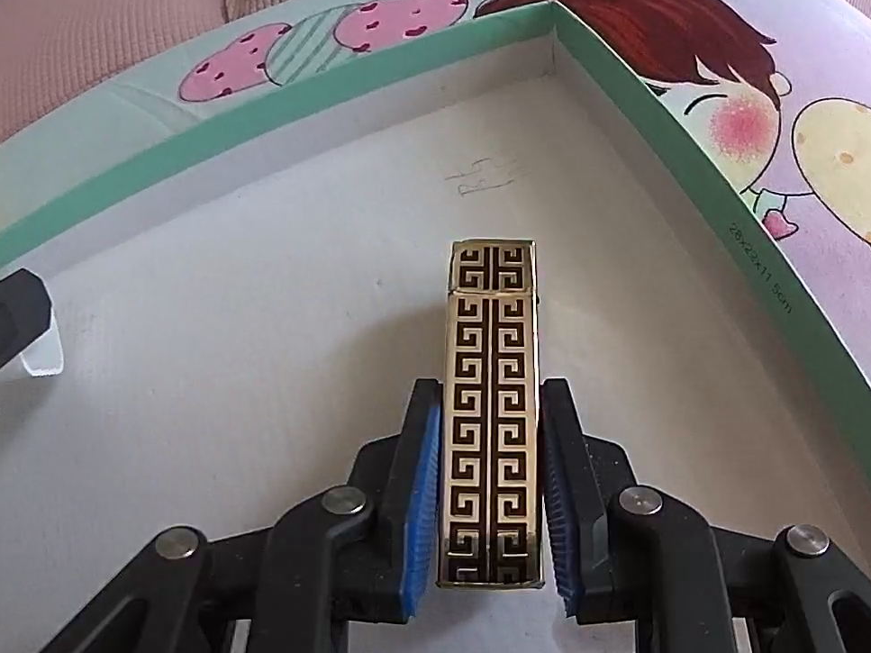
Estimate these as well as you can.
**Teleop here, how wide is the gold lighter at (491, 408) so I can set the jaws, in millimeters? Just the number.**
18

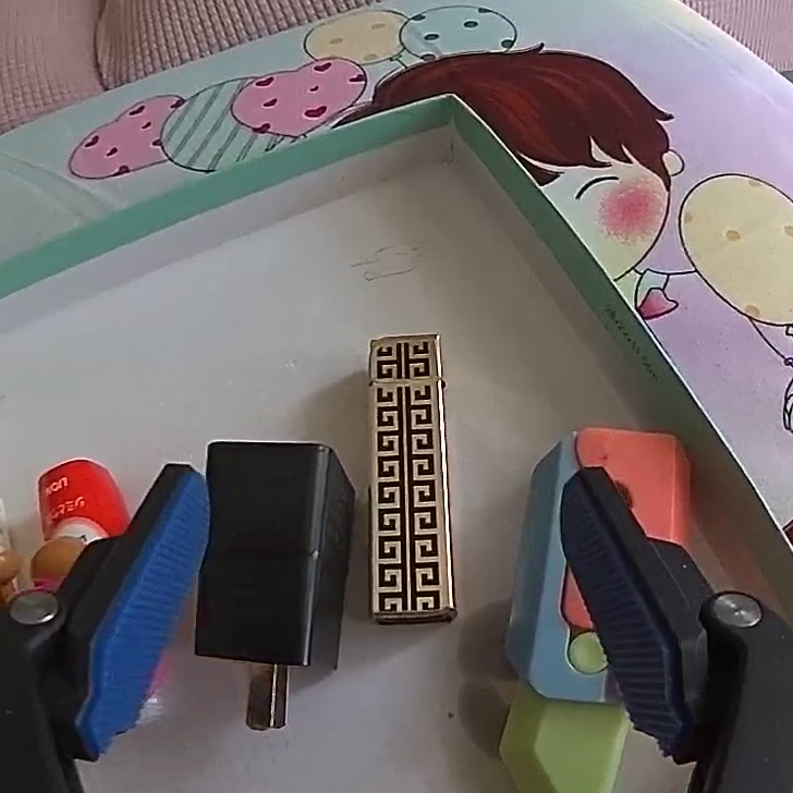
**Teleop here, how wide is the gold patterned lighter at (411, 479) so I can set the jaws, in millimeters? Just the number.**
19

